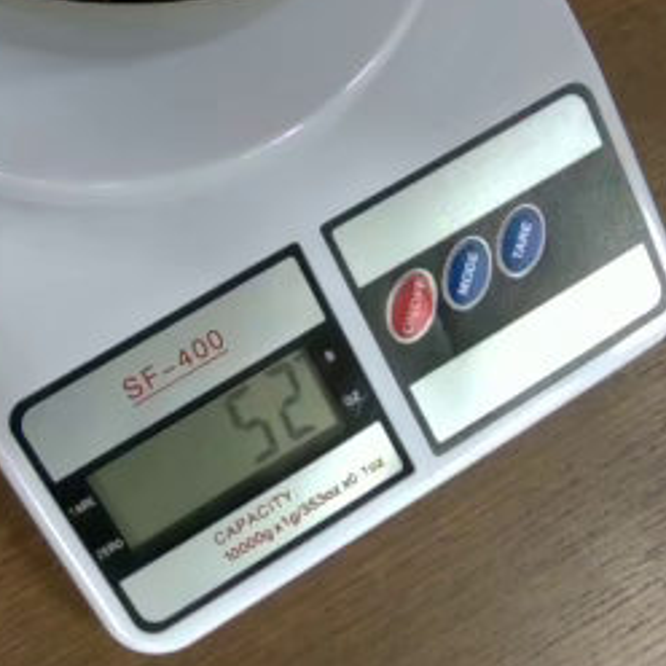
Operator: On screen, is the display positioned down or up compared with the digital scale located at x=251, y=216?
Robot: down
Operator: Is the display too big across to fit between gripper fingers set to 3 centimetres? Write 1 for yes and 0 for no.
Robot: 0
